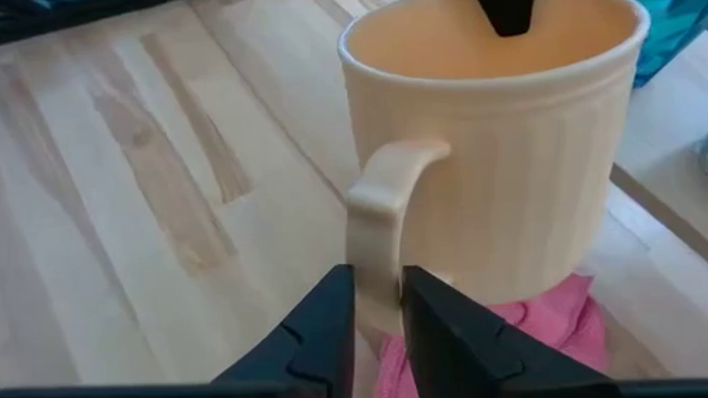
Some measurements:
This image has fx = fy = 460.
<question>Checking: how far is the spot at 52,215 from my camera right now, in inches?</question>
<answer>14.4 inches.</answer>
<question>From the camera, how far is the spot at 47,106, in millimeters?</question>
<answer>425 millimeters.</answer>
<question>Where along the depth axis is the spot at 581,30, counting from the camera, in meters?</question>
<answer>0.157 meters.</answer>
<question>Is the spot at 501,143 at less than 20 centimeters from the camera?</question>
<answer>Yes.</answer>
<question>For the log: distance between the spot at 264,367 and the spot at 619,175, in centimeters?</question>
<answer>27.7 centimeters.</answer>
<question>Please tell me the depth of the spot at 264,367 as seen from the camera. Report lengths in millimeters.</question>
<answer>60 millimeters.</answer>
